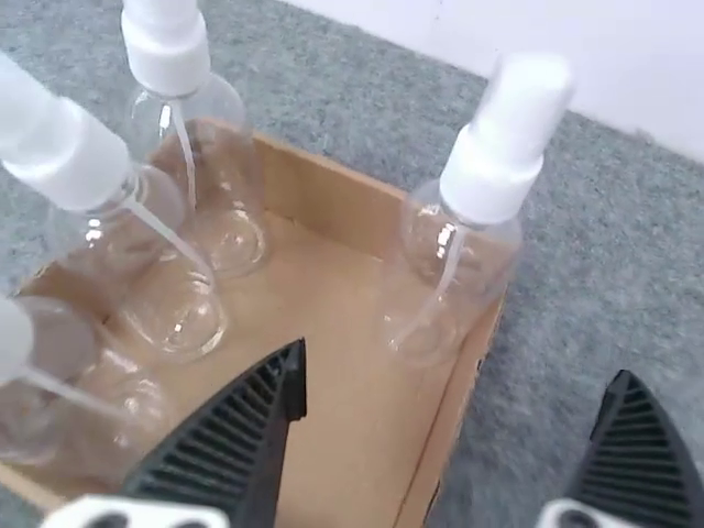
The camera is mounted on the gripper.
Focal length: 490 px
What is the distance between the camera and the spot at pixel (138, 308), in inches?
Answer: 8.9 in.
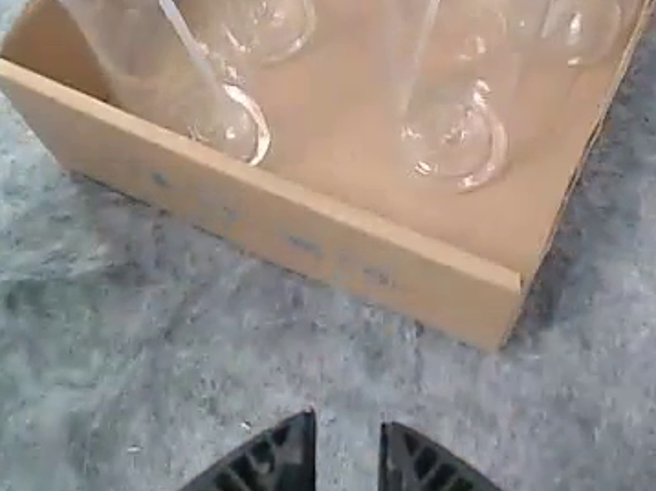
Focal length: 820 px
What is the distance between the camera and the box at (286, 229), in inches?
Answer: 9.1 in.
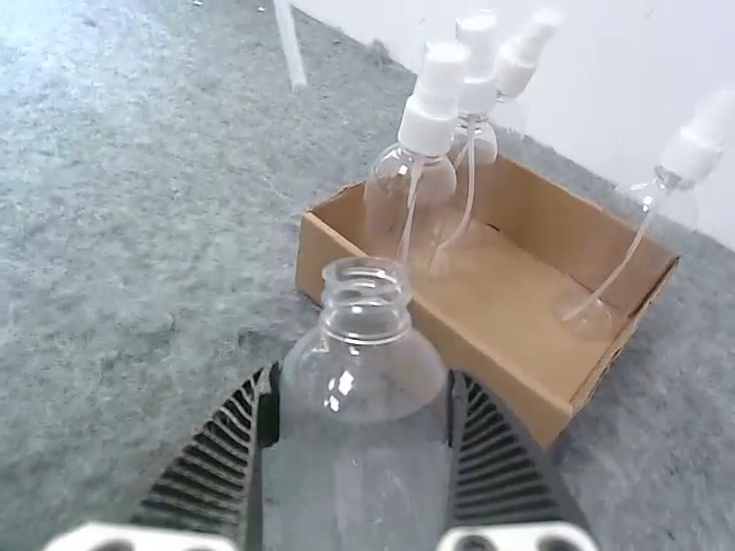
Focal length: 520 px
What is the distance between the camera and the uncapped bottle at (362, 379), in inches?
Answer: 4.6 in.
